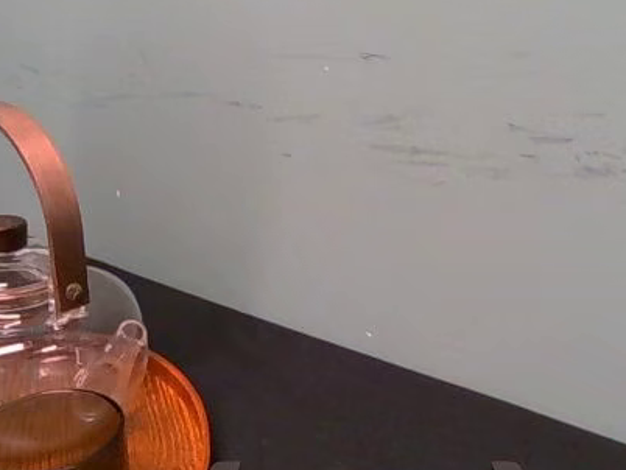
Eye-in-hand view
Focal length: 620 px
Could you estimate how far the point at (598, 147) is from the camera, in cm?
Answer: ~37.1 centimeters
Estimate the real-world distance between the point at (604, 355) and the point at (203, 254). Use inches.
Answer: ~14.1 inches
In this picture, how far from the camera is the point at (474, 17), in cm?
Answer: ~39.9 centimeters
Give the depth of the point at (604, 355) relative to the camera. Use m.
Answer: ~0.390 meters
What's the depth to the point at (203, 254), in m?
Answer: ~0.581 meters
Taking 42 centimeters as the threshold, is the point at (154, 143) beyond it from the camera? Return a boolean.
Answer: True
